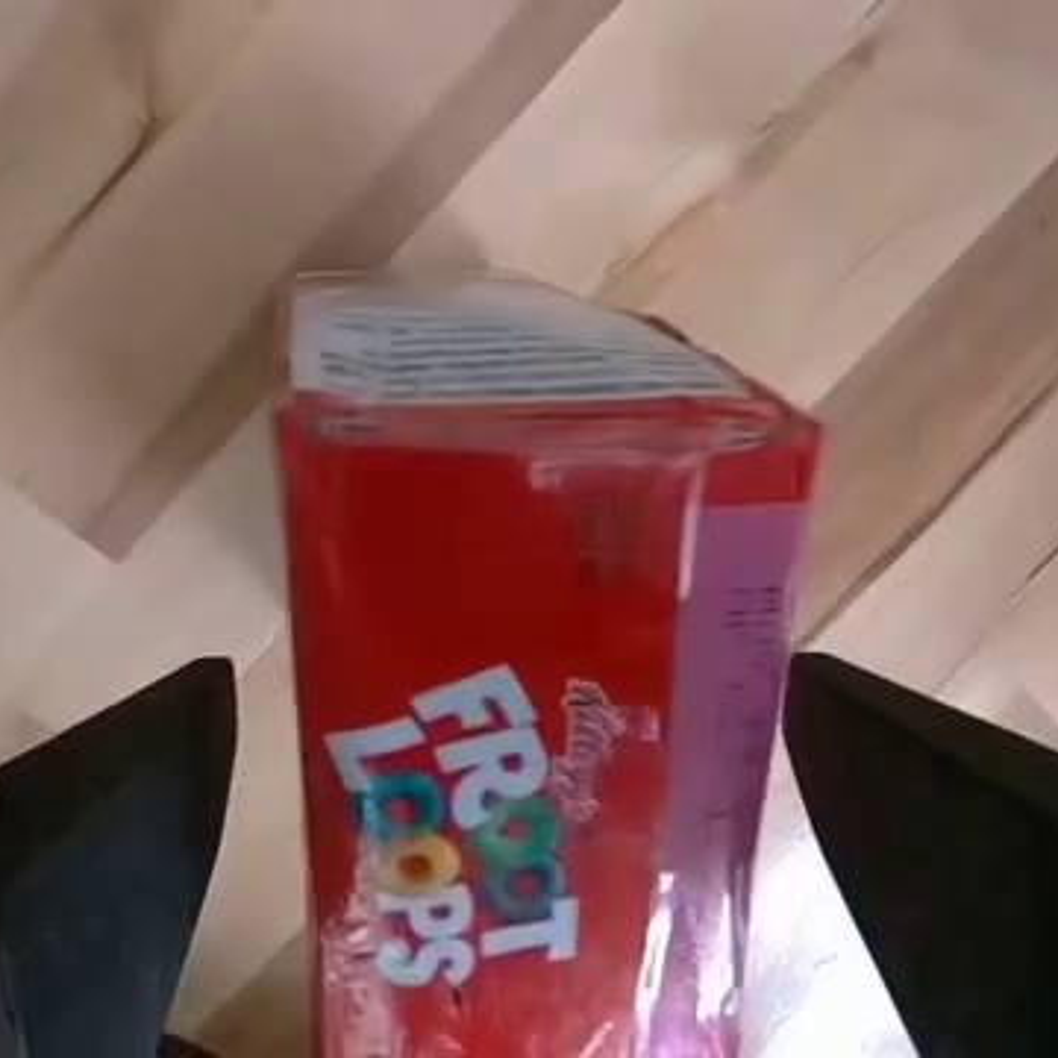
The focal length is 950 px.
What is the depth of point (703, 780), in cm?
7.7
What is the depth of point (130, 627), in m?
0.192
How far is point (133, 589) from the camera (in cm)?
18.9
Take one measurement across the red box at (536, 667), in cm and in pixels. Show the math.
Actual size ≈ 3.9 cm
Edges: (298, 667), (783, 667)
Size in pixels = 783 - 298 = 485 px
